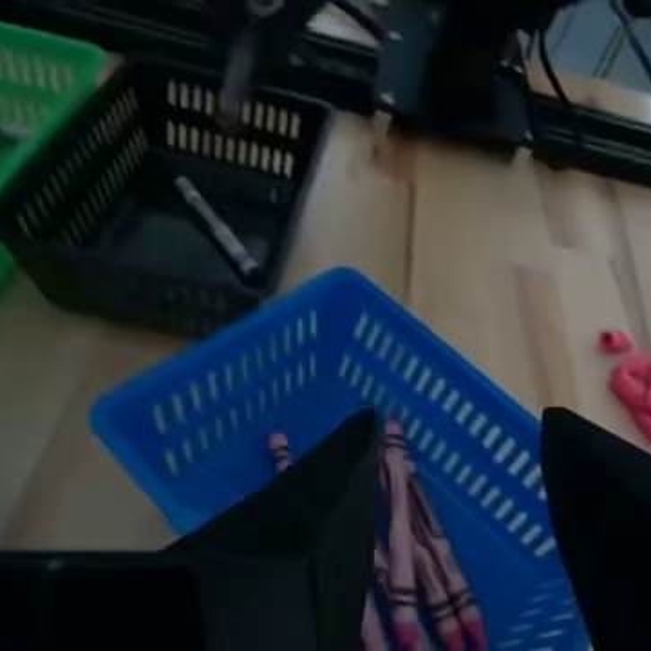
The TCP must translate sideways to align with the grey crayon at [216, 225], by 0.112 m to the left.
